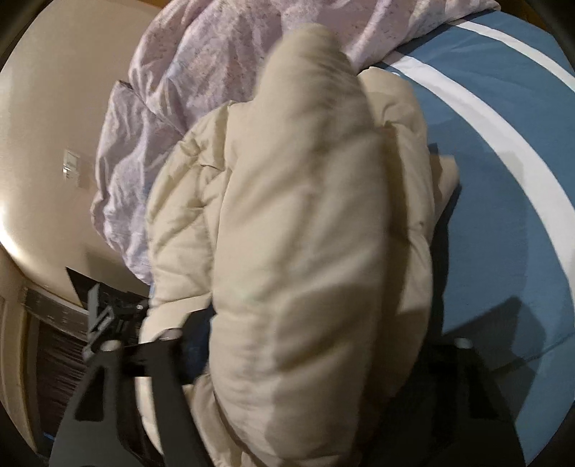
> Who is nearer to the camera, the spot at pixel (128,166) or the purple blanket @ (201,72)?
The purple blanket @ (201,72)
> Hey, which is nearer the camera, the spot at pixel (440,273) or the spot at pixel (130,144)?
The spot at pixel (440,273)
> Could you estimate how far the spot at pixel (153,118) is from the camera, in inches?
Approximately 14.1 inches
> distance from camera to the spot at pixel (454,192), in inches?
Approximately 4.2 inches
